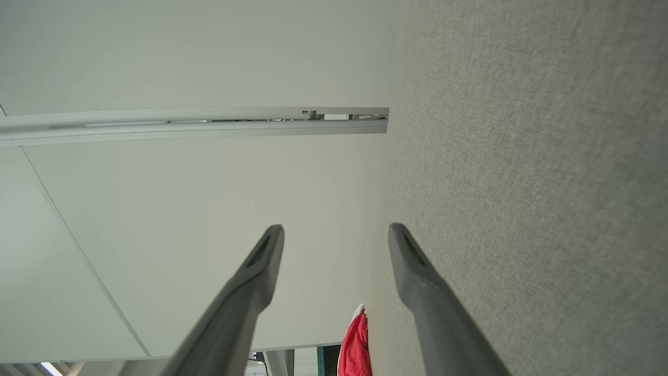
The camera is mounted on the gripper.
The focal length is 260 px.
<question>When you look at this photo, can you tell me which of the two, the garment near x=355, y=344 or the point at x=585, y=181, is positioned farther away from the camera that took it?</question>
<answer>The garment near x=355, y=344</answer>
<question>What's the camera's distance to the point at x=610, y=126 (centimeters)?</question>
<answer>8.3 cm</answer>
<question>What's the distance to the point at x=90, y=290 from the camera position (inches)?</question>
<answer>30.8 in</answer>
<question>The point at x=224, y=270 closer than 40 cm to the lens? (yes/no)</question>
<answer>No</answer>
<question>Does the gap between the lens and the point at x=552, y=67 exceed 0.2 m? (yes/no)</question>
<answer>No</answer>
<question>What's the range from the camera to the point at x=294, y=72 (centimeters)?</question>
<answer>60.6 cm</answer>
